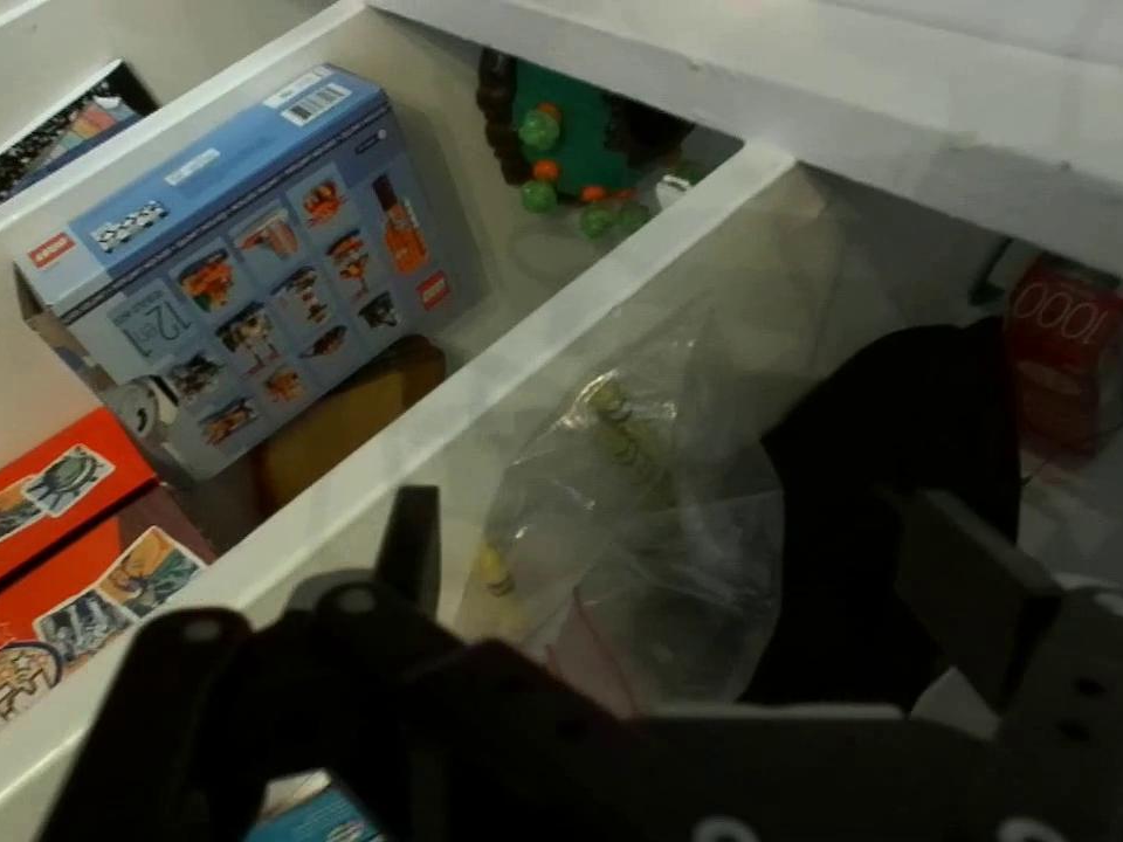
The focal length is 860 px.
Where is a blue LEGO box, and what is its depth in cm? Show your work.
Position in the image: (242, 276)
Endpoints: (88, 382), (413, 172)
Span in the image = √((413 − 88)² + (382 − 172)²) = 387 px
Actual span ≈ 19.5 cm
Distance = focal length × actual span / span in the image = 860 × 19.5 / 387 = 43.3 cm
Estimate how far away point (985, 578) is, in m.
0.132
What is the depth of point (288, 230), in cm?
43.1
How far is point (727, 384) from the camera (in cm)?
33.5
